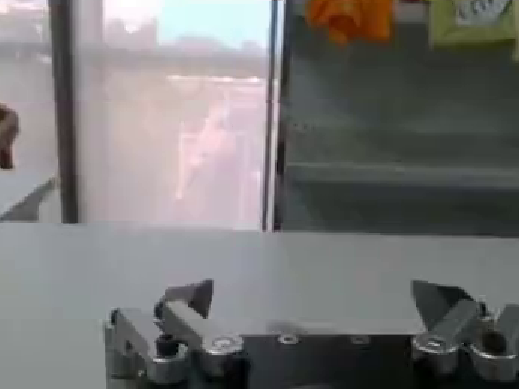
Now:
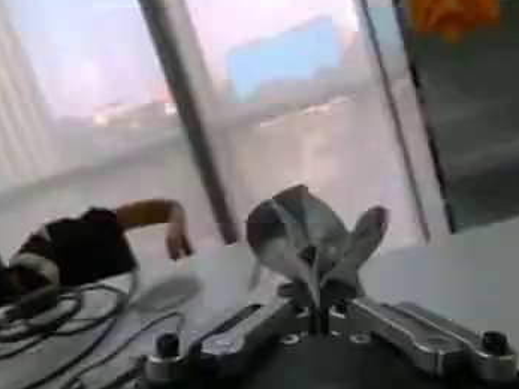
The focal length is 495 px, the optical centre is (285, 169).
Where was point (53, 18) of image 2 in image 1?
out of view
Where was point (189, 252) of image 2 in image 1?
[6, 165]
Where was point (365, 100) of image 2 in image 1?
[250, 79]
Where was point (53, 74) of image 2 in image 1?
out of view
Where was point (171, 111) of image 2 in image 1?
[43, 15]
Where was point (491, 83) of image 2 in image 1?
[370, 104]
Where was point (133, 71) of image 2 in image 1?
out of view
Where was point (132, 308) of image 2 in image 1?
out of view
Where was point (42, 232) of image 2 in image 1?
out of view
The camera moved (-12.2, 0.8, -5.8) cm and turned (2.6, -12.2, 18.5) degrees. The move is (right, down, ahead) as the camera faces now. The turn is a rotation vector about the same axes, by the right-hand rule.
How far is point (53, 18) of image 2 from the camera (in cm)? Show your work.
In image 1: out of view, so can't triangulate
Depth ≈ 178.8 cm
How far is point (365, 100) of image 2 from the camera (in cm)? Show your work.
In image 1: (250, 79)
Lens distortion: small
Corrected for the turn = (250, 79) rotated by (-2.6, 12.2, -18.5) degrees = (331, 100)
Shift in x = 331 - 365 = -34 px
Pixels from centre = 331 - 285 = 46 px
Depth = (focal length × move right - pixels from centre × move ahead) / shift = (495 × (-12.2) - 46 × (-5.8)) / (-34) = (-6039 - (-266.8)) / (-34) = -5772.2 / (-34) = 169.8 cm
